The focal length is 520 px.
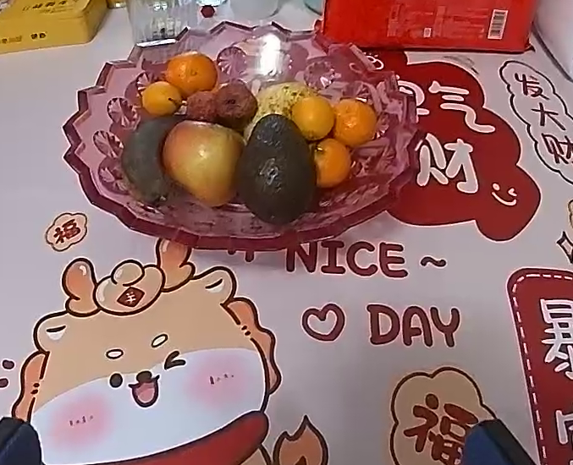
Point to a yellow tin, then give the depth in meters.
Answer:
[35, 17], 0.547 meters

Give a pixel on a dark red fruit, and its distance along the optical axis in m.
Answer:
(229, 101), 0.399 m

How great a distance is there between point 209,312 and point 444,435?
7.13 inches

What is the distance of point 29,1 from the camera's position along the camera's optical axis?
0.57 meters

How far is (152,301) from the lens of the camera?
1.177 ft

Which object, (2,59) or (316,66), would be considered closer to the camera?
(316,66)

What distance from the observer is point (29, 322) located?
341 millimetres

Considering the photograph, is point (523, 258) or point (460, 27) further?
point (460, 27)

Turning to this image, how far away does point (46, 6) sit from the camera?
557 millimetres

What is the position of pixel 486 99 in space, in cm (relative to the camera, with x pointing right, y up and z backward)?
(22.7, 15.3, -54.8)

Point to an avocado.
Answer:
(276, 167)

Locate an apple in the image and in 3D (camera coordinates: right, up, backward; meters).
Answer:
(202, 159), at (-0.059, 0.053, -0.367)

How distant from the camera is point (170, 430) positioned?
0.30 metres

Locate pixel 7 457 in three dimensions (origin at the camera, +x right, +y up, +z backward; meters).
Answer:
(-0.057, -0.046, -0.088)

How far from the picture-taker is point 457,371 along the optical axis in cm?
33.9

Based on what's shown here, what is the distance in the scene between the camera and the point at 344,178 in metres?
0.40

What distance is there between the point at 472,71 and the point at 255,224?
1.234 feet

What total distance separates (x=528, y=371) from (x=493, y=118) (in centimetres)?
29.2

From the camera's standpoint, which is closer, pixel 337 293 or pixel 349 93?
pixel 337 293

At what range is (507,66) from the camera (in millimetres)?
602

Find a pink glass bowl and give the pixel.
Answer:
[105, 180]

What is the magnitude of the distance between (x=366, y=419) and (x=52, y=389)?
0.21 m
